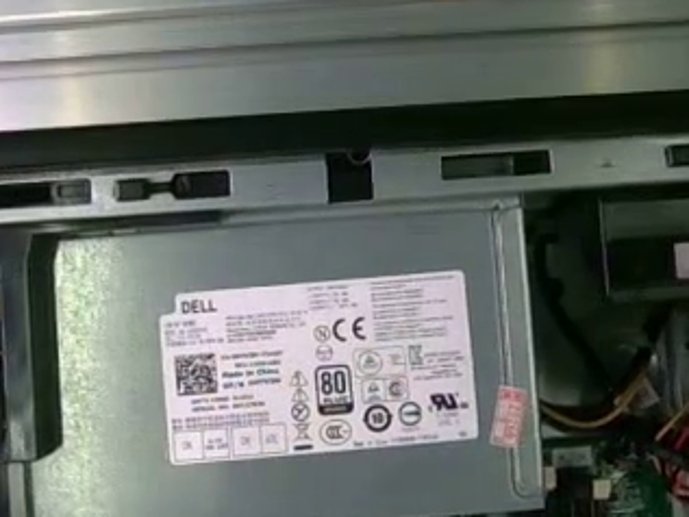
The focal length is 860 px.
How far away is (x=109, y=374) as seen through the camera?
0.696 feet

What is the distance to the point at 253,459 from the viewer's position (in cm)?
21.4

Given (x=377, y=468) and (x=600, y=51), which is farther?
(x=600, y=51)

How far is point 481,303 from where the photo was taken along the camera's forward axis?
0.220m

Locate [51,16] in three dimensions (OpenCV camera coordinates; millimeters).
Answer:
(-130, -108, 375)

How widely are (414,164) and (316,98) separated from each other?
0.180 metres

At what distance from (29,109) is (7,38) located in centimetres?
3.4

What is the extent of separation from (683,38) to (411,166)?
0.798 ft

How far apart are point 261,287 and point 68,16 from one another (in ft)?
0.728

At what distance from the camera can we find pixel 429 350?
21.8cm

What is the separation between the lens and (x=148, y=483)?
0.211m

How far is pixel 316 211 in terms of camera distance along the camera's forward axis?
0.707 feet

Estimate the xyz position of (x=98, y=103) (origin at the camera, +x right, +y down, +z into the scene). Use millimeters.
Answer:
(-108, -69, 375)

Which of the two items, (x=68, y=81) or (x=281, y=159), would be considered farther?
(x=68, y=81)

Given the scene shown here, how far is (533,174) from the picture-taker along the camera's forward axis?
8.42 inches

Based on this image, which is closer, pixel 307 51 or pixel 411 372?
pixel 411 372

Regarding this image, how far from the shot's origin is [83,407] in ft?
0.693

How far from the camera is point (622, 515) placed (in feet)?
1.181

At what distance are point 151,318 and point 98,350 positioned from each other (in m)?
0.015

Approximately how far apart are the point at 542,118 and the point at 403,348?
6.6 cm

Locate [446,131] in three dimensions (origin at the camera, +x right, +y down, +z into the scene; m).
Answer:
(0.025, -0.031, 0.211)
